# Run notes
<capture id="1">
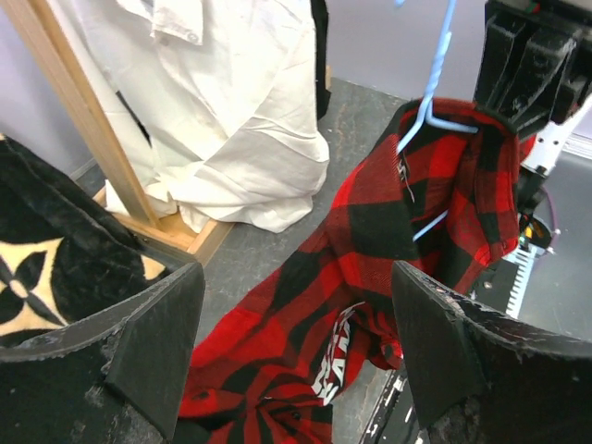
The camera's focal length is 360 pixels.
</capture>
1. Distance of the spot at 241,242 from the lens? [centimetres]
63.2
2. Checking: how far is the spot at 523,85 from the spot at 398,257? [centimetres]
14.8
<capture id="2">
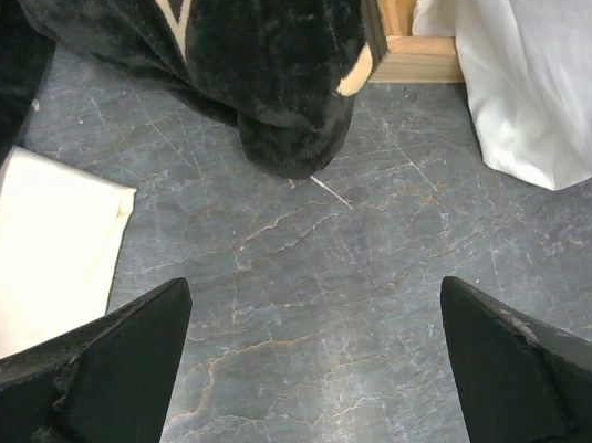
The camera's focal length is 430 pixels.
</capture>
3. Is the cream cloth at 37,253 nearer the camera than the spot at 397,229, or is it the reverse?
cream cloth at 37,253
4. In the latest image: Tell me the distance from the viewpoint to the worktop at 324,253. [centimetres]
36.6
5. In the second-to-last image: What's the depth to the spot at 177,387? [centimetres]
11.4
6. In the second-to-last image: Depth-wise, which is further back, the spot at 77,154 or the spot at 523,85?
spot at 77,154
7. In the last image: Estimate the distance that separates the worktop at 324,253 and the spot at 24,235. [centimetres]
22.4
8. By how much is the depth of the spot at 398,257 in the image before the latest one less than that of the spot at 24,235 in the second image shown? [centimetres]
12.6
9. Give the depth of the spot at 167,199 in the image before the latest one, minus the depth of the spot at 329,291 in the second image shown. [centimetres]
23.6
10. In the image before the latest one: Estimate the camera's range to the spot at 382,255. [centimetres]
19.2
